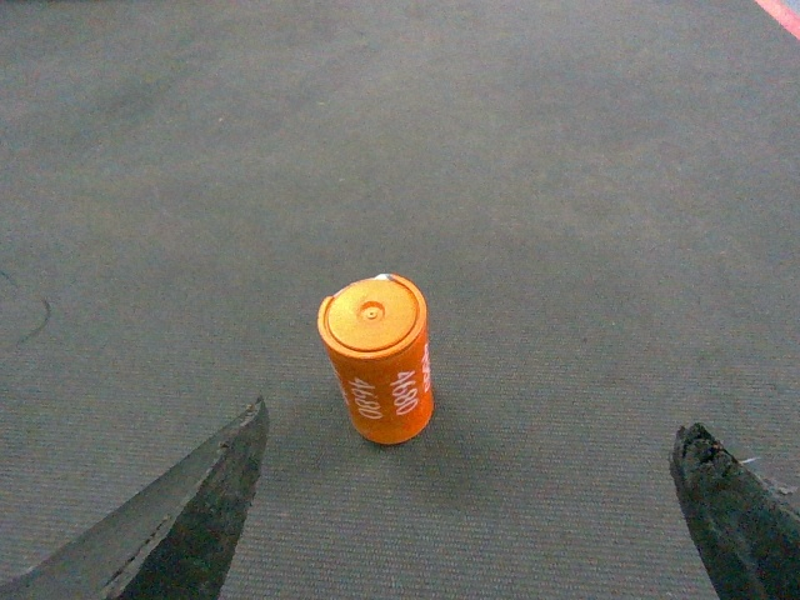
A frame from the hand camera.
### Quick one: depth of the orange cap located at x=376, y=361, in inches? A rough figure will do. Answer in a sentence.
In camera coordinates, the orange cap located at x=376, y=361 has a depth of 8 in.

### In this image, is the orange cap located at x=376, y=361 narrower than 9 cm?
Yep.

